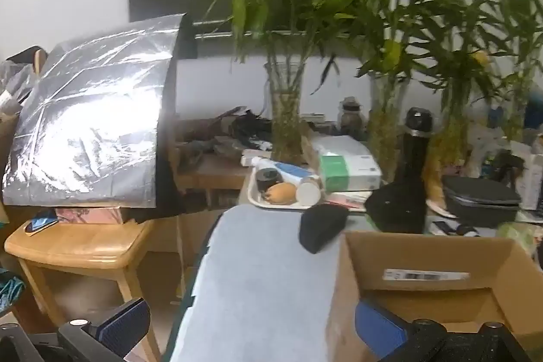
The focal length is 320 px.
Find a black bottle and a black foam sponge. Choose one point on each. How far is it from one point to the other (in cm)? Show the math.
Black bottle: at (420, 120), depth: about 57.0 cm
Black foam sponge: at (324, 221), depth: about 58.8 cm
Offset in the image plane: about 29.9 cm
Depth offset = 58.8 - 57.0 = 1.8 cm
Distance = sqrt(offset in the image plane^2 + depth offset^2) = sqrt(29.9^2 + 1.8^2) = 30.0 cm
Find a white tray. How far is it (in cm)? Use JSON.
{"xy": [254, 196], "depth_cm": 74.0}
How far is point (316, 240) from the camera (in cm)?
56.8
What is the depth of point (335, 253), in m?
0.574
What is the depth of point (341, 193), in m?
0.697
